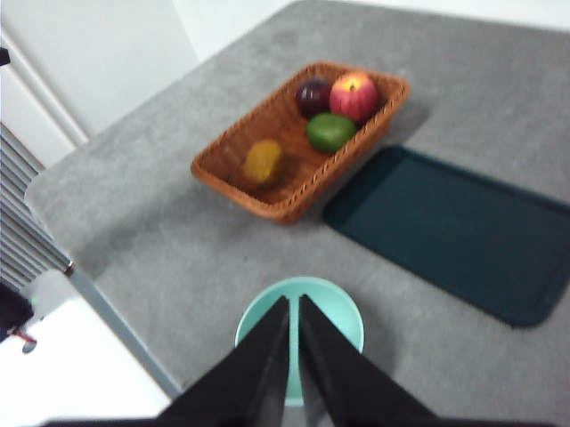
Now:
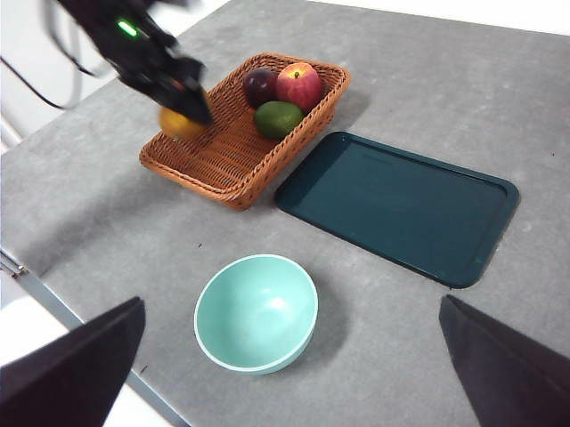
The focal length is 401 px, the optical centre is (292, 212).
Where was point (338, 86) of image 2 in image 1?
[396, 99]
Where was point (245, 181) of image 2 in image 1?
[293, 197]
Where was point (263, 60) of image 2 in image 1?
[317, 70]
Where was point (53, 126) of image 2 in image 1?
[113, 131]
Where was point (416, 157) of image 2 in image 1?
[479, 177]
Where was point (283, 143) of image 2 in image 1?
[334, 159]
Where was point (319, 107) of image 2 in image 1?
[374, 121]
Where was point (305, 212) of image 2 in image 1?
[354, 230]
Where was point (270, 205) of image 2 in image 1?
[318, 221]
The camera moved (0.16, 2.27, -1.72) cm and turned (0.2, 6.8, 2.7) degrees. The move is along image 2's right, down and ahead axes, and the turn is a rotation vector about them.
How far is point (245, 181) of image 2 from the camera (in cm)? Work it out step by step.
Match in image 1: (293, 197)
Lens distortion: small
Corrected for the turn = (293, 197) rotated by (-0.2, -6.8, -2.7) degrees = (245, 199)
Parallax in y = 199 - 181 = 18 px
Pixels from centre = 199 - 212 = -13 px
Depth = (focal length * move down - pixels from centre * move ahead) / parallax = (401 * 2.27 - (-13) * (-1.72)) / 18 = (910.27 - 22.36) / 18 = 887.91 / 18 = 49.3 cm
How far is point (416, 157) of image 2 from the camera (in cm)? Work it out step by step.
Match in image 1: (479, 177)
Lens distortion: small
Corrected for the turn = (479, 177) rotated by (-0.2, -6.8, -2.7) degrees = (422, 173)
Parallax in y = 173 - 157 = 16 px
Pixels from centre = 173 - 212 = -39 px
Depth = (focal length * move down - pixels from centre * move ahead) / parallax = (401 * 2.27 - (-39) * (-1.72)) / 16 = (910.27 - 67.08) / 16 = 843.19 / 16 = 52.7 cm
